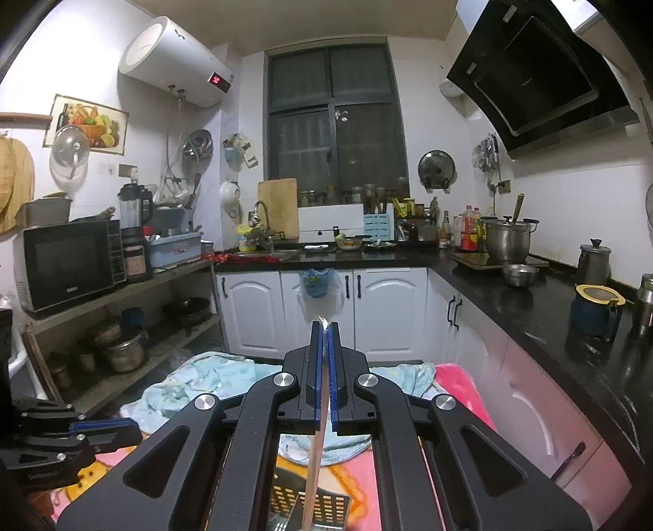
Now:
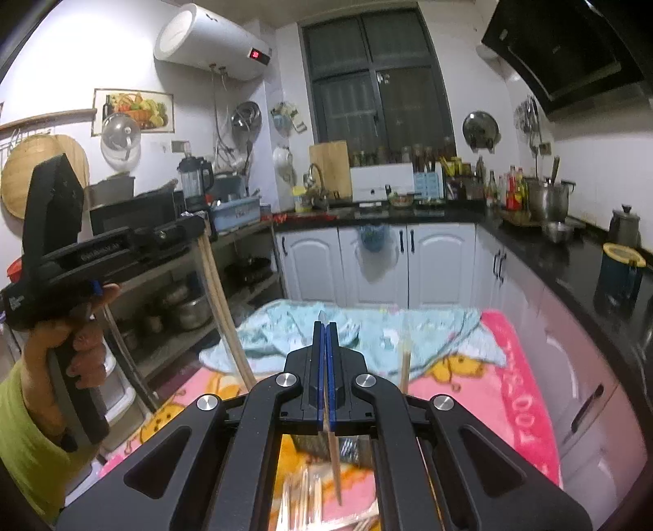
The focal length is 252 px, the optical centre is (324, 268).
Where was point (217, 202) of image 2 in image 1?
[156, 236]
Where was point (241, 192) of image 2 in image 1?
[183, 227]
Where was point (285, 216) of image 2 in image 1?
[226, 256]
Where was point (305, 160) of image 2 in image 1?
[253, 197]
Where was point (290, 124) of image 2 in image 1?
[241, 158]
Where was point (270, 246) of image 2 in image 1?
[210, 287]
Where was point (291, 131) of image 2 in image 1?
[241, 165]
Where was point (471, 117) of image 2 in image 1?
[428, 156]
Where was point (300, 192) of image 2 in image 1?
[245, 231]
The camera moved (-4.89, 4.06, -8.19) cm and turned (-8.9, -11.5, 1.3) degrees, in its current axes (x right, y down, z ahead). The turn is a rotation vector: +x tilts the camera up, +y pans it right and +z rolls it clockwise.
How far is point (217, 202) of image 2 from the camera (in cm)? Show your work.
In image 1: (156, 236)
Lens distortion: too large to triangulate
Estimated depth ≈ 125.1 cm
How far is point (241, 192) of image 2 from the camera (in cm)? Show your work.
In image 1: (183, 227)
Lens distortion: too large to triangulate
Estimated depth ≈ 154.9 cm
